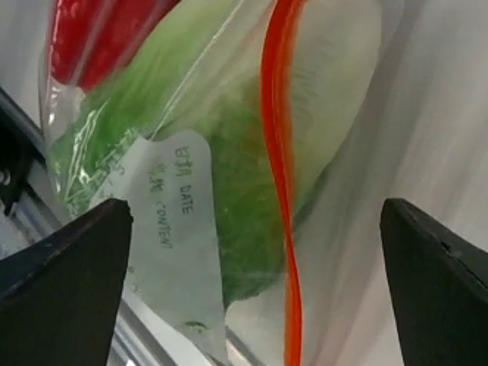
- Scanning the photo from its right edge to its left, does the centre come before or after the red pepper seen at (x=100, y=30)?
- Before
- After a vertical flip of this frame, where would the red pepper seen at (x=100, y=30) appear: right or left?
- Left
